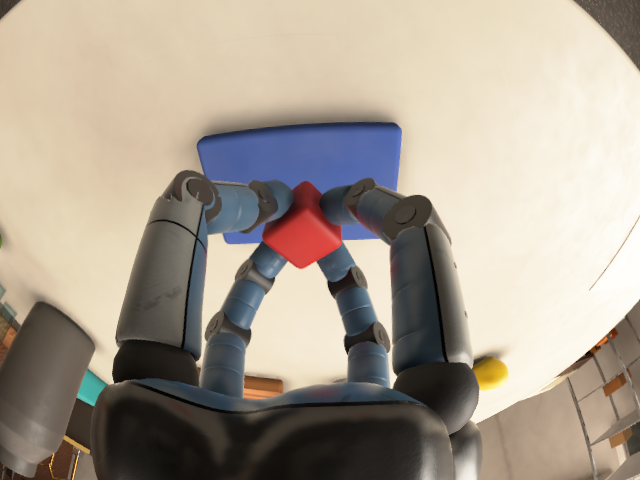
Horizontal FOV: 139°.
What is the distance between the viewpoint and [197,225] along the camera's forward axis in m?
0.063

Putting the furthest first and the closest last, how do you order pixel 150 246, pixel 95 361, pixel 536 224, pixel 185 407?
pixel 95 361
pixel 536 224
pixel 150 246
pixel 185 407

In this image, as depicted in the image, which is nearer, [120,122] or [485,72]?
[485,72]

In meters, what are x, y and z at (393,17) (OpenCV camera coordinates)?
(0.049, -0.148, 0.127)

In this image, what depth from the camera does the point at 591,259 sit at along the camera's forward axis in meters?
0.270

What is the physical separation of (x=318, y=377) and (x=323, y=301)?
0.250m

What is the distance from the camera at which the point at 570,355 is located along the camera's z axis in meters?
0.579

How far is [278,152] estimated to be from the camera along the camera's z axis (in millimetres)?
176

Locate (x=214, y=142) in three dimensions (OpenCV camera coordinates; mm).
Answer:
(-75, -70, 170)

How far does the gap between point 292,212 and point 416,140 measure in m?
0.129

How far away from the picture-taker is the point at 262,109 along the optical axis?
172 mm

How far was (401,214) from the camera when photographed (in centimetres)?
7.7

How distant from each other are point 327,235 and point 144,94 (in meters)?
0.186

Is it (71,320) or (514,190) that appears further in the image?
(71,320)

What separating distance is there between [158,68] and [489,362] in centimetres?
66.8

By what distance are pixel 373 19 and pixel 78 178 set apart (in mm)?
315

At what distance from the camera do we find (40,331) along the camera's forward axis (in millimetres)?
317

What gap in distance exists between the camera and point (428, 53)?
14.1cm

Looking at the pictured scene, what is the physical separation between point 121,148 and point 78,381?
0.600 meters

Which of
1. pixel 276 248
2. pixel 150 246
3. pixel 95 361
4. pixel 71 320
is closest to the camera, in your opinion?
pixel 150 246

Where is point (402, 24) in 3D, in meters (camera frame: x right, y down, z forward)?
(0.055, -0.145, 0.130)

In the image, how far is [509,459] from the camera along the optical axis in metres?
2.020

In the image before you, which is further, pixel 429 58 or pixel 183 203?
pixel 429 58
